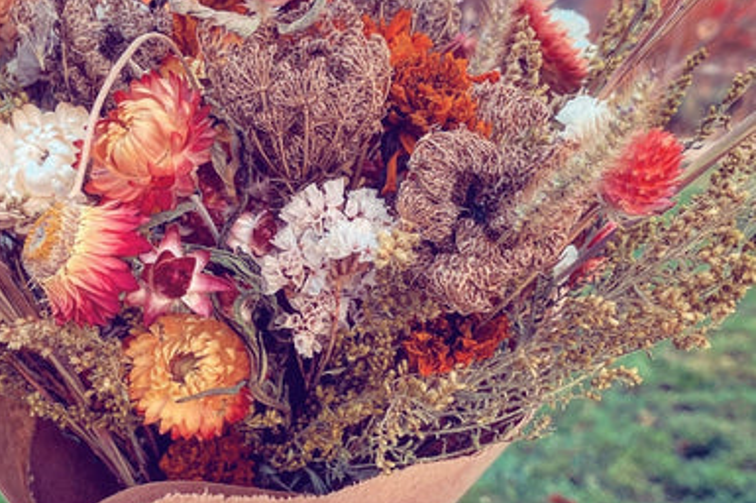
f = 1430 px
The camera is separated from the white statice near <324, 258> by 400 millimeters.
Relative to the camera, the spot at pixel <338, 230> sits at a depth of 394 millimeters.
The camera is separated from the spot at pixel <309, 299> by 411 millimeters.
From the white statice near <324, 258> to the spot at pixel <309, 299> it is 16 millimeters.
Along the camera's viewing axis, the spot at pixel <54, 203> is 395 millimeters out.
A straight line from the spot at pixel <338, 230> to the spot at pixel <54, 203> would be 79 millimeters long.
